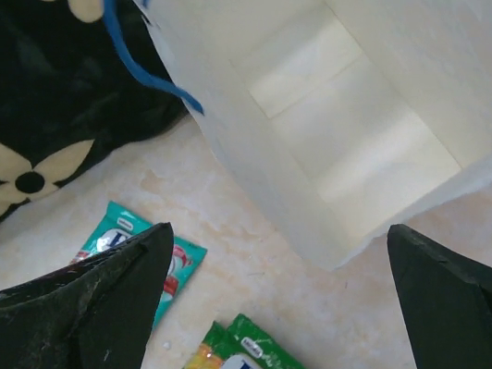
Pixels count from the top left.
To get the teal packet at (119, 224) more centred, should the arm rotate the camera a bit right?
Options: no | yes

no

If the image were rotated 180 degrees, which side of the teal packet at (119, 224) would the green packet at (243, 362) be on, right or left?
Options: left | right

left

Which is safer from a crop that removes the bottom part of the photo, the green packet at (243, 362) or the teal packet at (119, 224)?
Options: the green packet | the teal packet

the teal packet

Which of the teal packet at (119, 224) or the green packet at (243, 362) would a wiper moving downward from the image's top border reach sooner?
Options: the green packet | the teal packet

the teal packet

